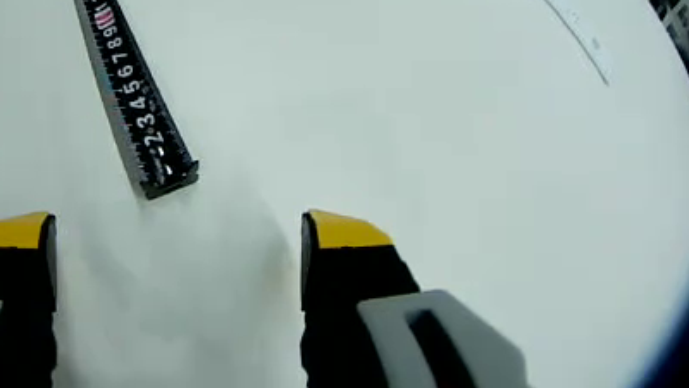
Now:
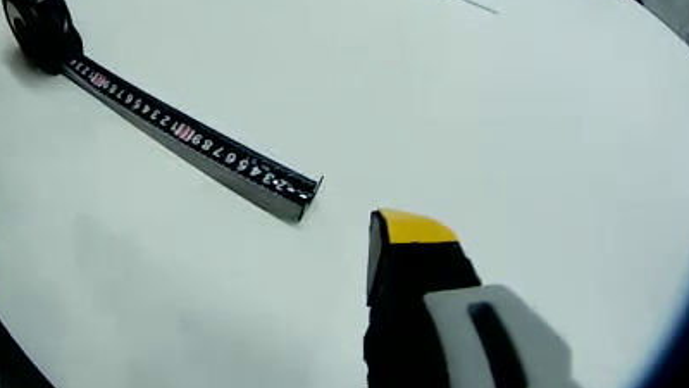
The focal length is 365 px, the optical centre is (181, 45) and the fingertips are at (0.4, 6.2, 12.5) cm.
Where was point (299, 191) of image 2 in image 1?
[166, 161]
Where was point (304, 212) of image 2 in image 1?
[161, 194]
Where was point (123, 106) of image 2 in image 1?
out of view
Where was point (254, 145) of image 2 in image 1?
[160, 76]
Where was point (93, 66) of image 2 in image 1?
out of view
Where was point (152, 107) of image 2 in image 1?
out of view
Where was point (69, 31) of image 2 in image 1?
out of view
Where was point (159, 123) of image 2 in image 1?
out of view
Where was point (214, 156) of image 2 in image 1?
[111, 59]
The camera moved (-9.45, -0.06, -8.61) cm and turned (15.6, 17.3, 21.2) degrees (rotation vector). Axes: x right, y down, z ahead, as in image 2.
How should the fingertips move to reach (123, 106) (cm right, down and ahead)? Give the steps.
In image 1: out of view, so can't triangulate
Estimated depth ≈ 28.9 cm
Right of the camera = (x − centre x) × depth ÷ focal length = (123 − 181) × 28.9 ÷ 365 = -4.6 cm
Down from the camera = (y − centre y) × depth ÷ focal length = (106 − 45) × 28.9 ÷ 365 = 4.8 cm
Offset = (right, down, depth) − fingertips = (-4.6, 4.8, 28.9) − (0.4, 6.2, 12.5) = (-5.0, -1.4, 16.4) cm
Would the fingertips close on that exact spot? no
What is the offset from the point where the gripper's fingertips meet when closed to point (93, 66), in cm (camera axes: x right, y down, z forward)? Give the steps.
In image 1: out of view, so can't triangulate
Estimated depth ≈ 32.7 cm
Right of the camera ≈ -8.1 cm
Down from the camera ≈ 1.9 cm
Offset = (right, down, depth) − fingertips = (-8.1, 1.9, 32.7) − (0.4, 6.2, 12.5) = (-8.5, -4.3, 20.2) cm
Would the fingertips close on that exact spot? no
